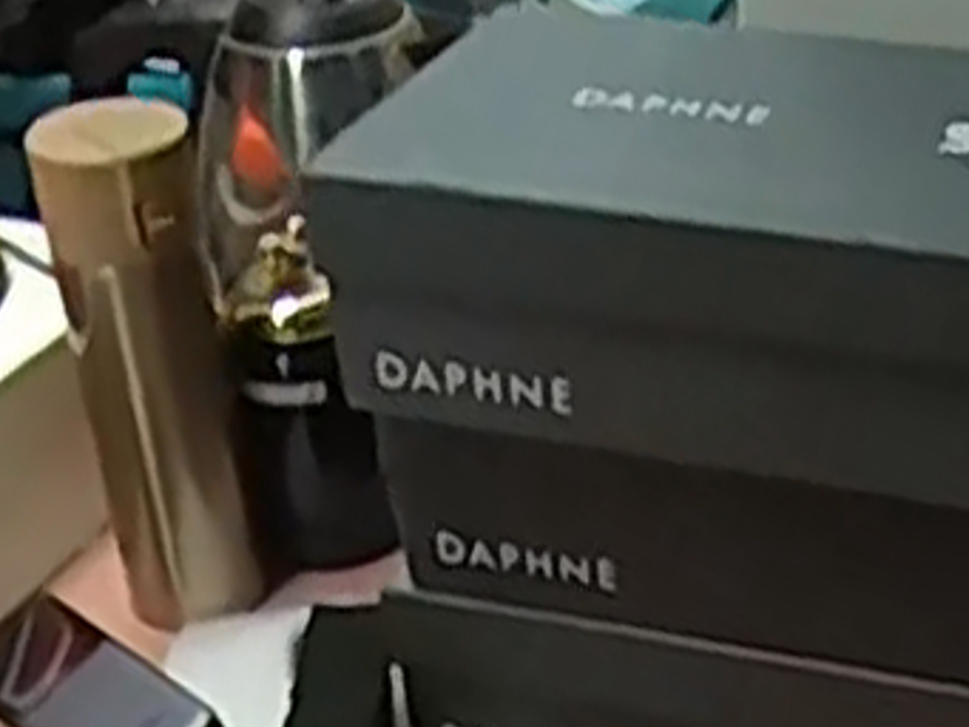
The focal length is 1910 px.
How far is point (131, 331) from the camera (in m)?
0.806
